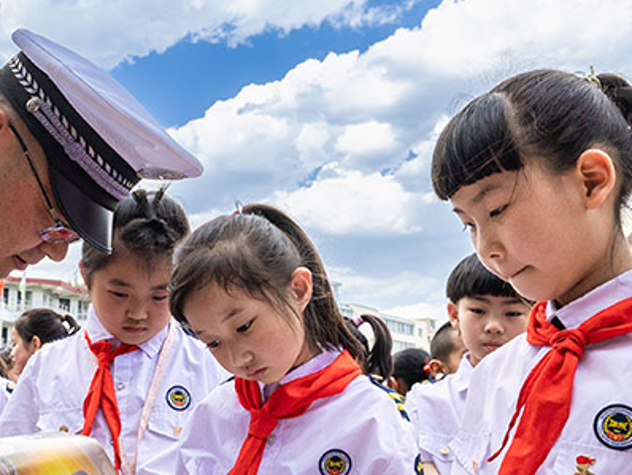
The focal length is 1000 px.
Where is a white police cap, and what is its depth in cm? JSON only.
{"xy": [88, 132], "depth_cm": 100.9}
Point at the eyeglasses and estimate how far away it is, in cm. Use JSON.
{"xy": [51, 210], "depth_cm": 101.4}
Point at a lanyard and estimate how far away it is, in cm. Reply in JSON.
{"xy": [145, 417], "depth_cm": 156.9}
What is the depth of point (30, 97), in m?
0.997
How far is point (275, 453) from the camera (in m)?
1.281
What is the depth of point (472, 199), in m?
0.976
